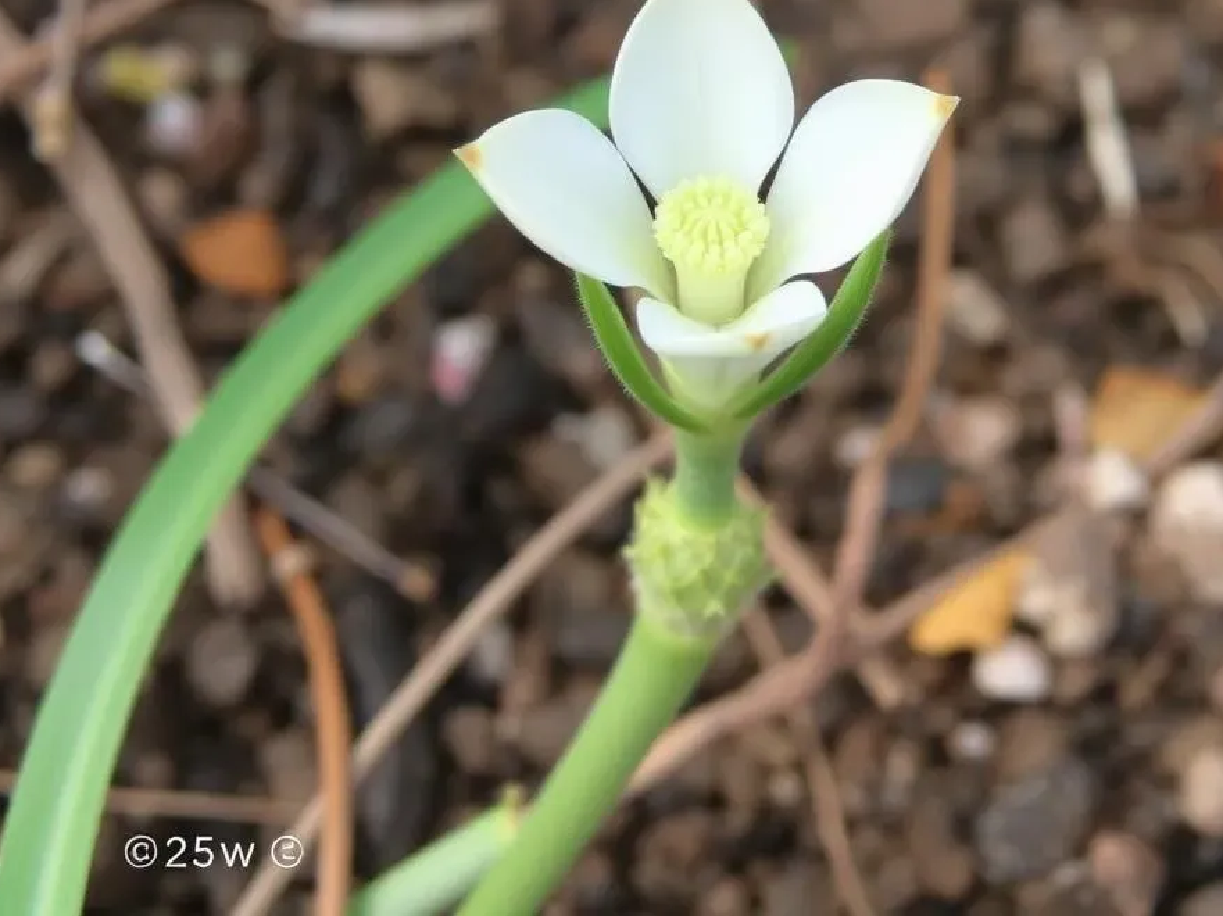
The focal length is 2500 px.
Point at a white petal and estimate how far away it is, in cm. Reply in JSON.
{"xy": [698, 85], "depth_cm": 13.4}
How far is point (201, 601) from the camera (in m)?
0.18
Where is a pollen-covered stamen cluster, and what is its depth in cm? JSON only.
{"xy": [711, 244], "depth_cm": 12.9}
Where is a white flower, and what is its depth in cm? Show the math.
Location: (711, 182)
Edges: (481, 186), (921, 172)
Apparent size = √((921 − 481)² + (186 − 172)²) = 440 px
Real size ≈ 2.3 cm
Distance = focal length × real size ÷ apparent size = 2500 × 2.3 ÷ 440 = 13.1 cm
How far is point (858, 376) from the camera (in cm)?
19.2
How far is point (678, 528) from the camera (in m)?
0.14
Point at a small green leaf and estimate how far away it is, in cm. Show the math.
Location: (821, 336)
Edges: (751, 417), (887, 231)
Apparent size = √((887 − 751)² + (417 − 231)²) = 230 px
Real size ≈ 1.1 cm
Distance = focal length × real size ÷ apparent size = 2500 × 1.1 ÷ 230 = 12.0 cm
